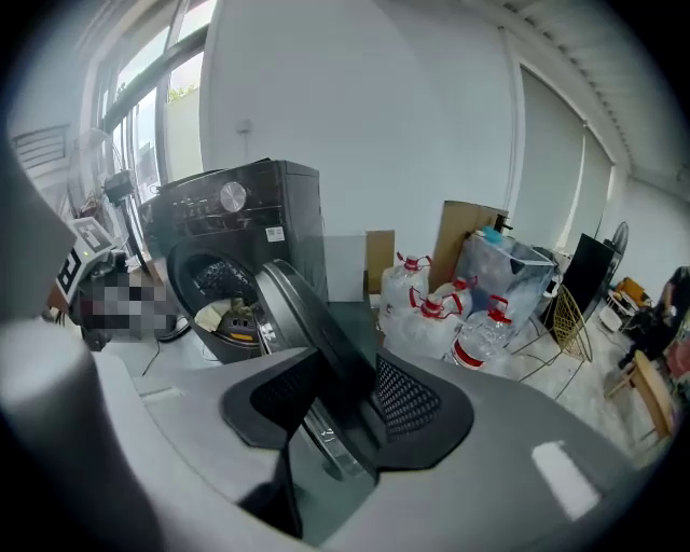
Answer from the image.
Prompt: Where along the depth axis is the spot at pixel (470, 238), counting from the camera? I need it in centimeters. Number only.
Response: 98.3

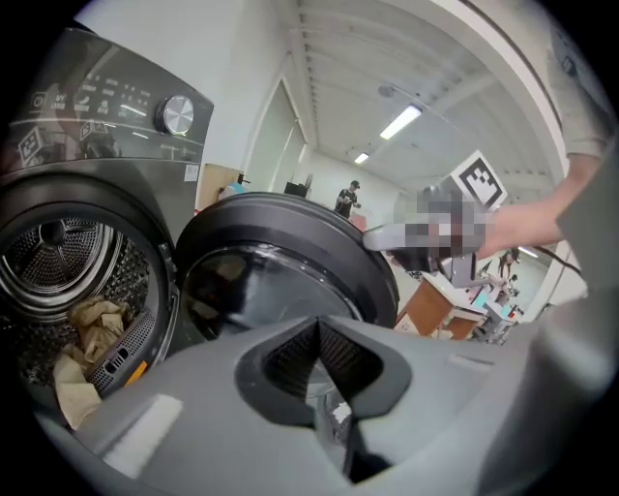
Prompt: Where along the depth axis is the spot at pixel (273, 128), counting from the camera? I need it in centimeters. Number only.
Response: 195.1

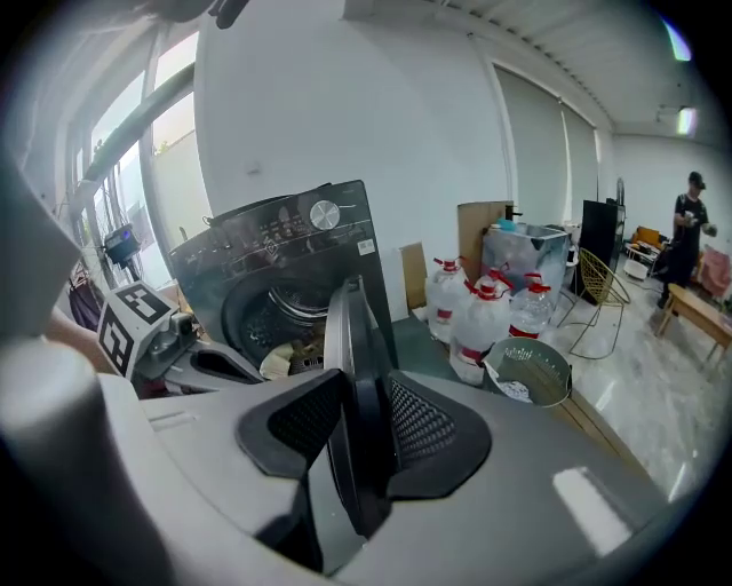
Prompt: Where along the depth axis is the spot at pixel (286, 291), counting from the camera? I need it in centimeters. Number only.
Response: 42.8

